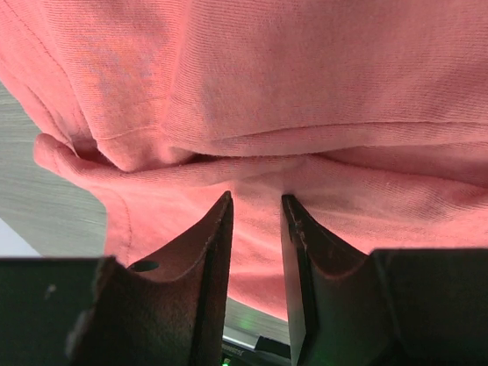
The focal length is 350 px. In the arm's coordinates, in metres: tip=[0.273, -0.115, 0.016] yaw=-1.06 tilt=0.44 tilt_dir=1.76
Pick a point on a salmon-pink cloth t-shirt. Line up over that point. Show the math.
Salmon-pink cloth t-shirt: pixel (364, 81)
Going straight down, the gripper lands at: (260, 198)
Error right in the image ≈ 0.033 m
Error up in the image ≈ 0.067 m
Image right, in the arm's axes = (cos(yaw), sin(yaw)) = (cos(-1.06), sin(-1.06)) = (0.489, -0.872)
Image up, in the arm's axes = (-sin(yaw), cos(yaw)) = (0.872, 0.489)
Move = error right · image right + error up · image up = 0.033 · (0.489, -0.872) + 0.067 · (0.872, 0.489) = (0.075, 0.004) m
New position = tip + move = (0.273, -0.115) + (0.075, 0.004) = (0.348, -0.111) m
Distance to move = √(0.075² + 0.004²) = 0.075 m
Lined up before the move (within 0.02 m)? 0.075 ≥ 0.02, so no
